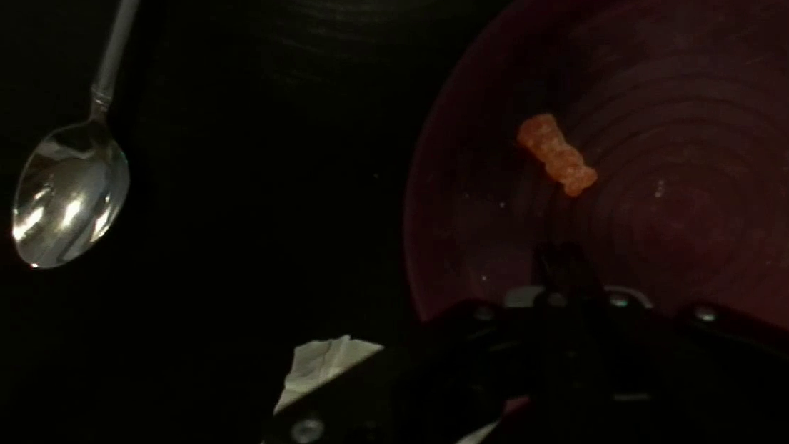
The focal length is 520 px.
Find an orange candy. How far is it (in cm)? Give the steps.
Pixel: (558, 154)
Opposite edges: (527, 119), (584, 191)
Span in pixels = √((584 − 527)² + (191 − 119)²) = 92 px
Actual span ≈ 3.2 cm
Distance = focal length × actual span ÷ span in pixels = 520 × 3.2 ÷ 92 = 18.1 cm
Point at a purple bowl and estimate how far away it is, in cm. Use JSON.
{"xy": [712, 109], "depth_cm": 17.1}
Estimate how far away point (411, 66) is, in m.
0.176
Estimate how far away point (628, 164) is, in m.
0.180
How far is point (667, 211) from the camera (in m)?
0.185
